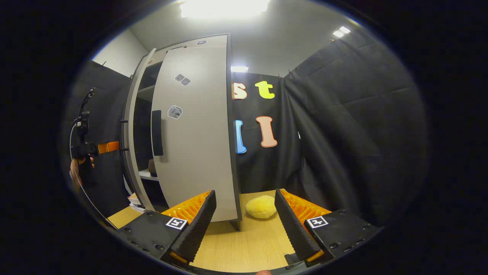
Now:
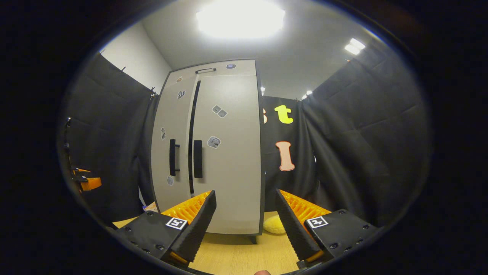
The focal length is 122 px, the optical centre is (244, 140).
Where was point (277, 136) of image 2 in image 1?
[258, 111]
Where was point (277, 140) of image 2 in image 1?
[257, 115]
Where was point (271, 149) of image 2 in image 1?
[251, 124]
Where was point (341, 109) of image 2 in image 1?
[325, 84]
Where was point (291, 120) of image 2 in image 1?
[272, 95]
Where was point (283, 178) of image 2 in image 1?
[266, 156]
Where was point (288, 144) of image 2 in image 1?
[269, 119]
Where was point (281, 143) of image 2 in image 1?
[261, 118]
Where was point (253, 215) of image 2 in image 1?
[228, 197]
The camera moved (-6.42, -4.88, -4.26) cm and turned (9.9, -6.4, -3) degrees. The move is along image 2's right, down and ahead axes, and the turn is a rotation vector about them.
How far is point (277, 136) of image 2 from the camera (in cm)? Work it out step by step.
Match in image 1: (258, 111)
Lens distortion: small
With the camera's turn undone = (258, 111) rotated by (-9.9, 6.4, 3) degrees = (272, 133)
Parallax in x = 272 − 277 = -5 px, too small to triangulate
Estimated depth ≈ 114.4 cm
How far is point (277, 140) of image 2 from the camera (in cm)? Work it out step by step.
Match in image 1: (257, 115)
Lens distortion: small
With the camera's turn undone = (257, 115) rotated by (-9.9, 6.4, 3) degrees = (271, 137)
Parallax in x = 271 − 277 = -6 px, too small to triangulate
Estimated depth ≈ 112.9 cm
